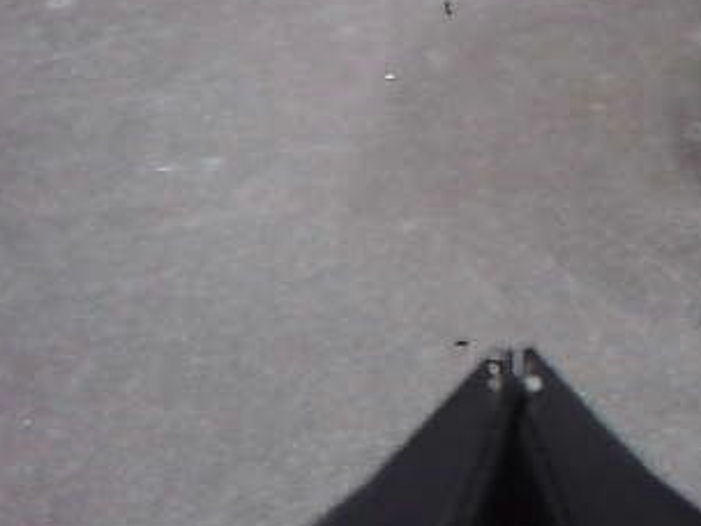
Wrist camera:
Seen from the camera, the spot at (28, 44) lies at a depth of 55.3 centimeters.
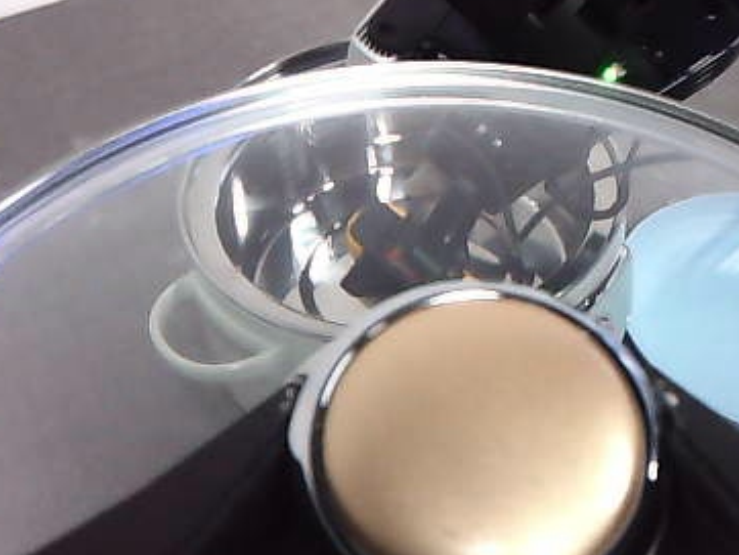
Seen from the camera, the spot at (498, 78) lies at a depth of 18.2 centimeters.
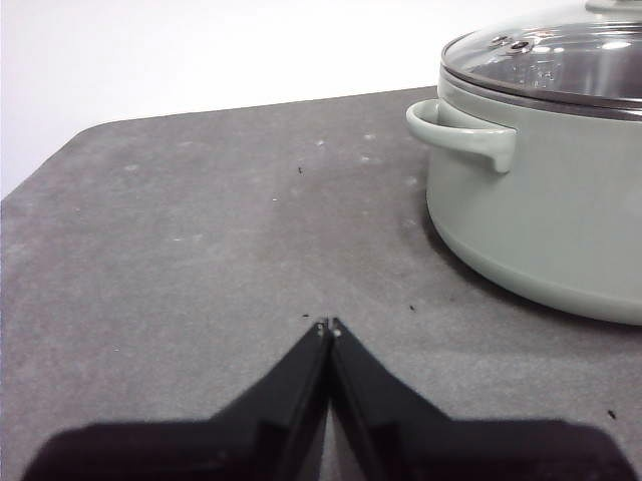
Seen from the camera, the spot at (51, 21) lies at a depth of 66.8 centimeters.
